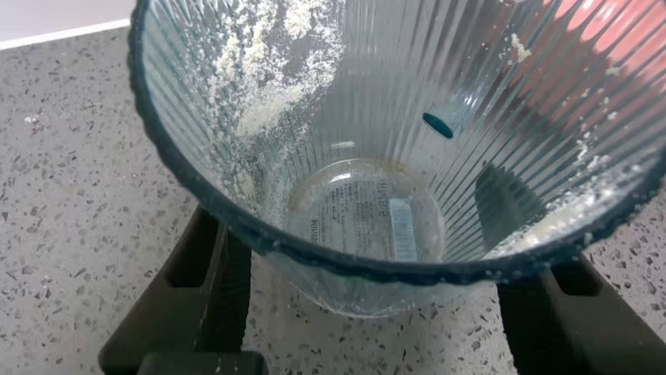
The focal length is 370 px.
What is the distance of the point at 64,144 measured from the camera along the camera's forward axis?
0.19 metres

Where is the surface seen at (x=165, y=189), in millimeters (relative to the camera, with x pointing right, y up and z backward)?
(-82, -1, -181)

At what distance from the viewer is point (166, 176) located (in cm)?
18.4

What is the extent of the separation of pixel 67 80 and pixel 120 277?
12.9 centimetres

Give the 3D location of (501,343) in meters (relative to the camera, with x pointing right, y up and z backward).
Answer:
(0.069, -0.064, -0.149)

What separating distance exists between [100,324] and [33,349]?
0.03 m

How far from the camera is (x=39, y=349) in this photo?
0.15 m

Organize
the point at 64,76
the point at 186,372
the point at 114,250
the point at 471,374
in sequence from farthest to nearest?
the point at 64,76, the point at 114,250, the point at 471,374, the point at 186,372

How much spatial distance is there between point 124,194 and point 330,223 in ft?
0.34

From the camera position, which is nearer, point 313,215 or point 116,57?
point 313,215

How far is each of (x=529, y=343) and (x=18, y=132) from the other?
0.823 feet

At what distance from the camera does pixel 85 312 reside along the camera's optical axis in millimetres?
155

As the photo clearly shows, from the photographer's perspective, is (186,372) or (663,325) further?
(663,325)

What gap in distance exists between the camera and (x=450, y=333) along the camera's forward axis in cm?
15.0

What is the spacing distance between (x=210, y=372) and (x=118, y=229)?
0.14m

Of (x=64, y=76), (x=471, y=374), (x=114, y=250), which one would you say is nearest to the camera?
(x=471, y=374)

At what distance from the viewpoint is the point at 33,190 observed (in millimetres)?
181

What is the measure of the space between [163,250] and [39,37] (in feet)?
0.56

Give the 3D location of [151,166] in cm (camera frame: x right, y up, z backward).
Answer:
(-9.2, 1.0, -18.7)

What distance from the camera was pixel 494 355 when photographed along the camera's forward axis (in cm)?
14.6

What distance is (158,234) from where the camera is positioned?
0.17 meters

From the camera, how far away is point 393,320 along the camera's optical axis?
15.3cm

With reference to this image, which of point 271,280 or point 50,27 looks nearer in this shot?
point 271,280
